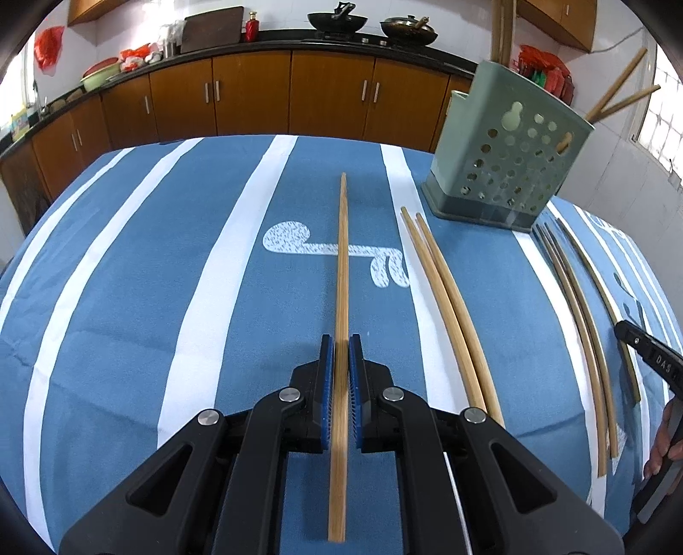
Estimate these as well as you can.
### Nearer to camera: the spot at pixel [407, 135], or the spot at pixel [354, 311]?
spot at pixel [354, 311]

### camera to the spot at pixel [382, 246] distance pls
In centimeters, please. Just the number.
18.3

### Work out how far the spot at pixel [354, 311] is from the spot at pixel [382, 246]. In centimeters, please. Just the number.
5.8

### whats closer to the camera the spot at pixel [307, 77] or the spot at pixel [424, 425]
spot at pixel [424, 425]

